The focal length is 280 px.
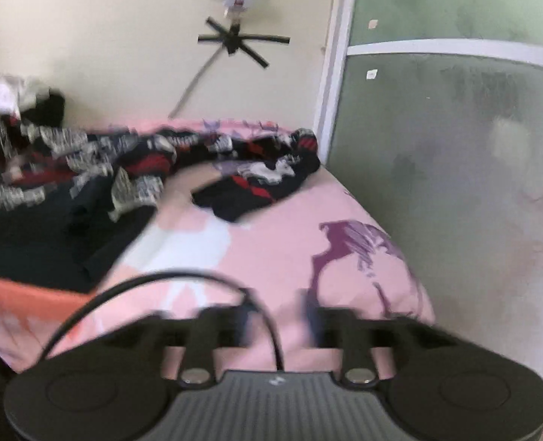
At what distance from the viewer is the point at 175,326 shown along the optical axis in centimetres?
7.7

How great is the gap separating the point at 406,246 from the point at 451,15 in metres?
0.376

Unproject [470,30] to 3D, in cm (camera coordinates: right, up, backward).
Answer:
(26.1, 25.3, -23.2)

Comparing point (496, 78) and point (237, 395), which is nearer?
point (237, 395)

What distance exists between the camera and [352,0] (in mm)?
506

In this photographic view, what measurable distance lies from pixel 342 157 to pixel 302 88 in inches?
9.92

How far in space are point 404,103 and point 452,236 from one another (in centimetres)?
23.0

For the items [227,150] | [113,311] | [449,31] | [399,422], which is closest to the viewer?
[399,422]

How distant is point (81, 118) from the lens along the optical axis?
64.2cm

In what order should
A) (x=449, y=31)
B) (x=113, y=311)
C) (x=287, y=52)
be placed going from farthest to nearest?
(x=287, y=52), (x=449, y=31), (x=113, y=311)

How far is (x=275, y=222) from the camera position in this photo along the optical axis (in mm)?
311

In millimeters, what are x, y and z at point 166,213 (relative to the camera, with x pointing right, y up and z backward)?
(-115, 8, -292)

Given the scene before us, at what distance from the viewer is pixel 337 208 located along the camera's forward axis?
13.94 inches

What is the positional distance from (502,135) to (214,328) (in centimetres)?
34.0

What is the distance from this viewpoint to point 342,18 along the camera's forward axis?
0.560 metres

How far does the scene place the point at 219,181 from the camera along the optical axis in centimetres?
34.7

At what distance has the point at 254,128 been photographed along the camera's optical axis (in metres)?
0.727

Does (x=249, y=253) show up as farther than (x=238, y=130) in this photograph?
No

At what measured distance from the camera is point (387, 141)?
17.82 inches

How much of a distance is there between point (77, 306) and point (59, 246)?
67 millimetres

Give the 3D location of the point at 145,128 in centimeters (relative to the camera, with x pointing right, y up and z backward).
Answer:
(-34.0, 24.9, -67.3)

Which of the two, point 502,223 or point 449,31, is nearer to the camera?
point 502,223

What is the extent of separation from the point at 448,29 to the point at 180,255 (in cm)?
45.6
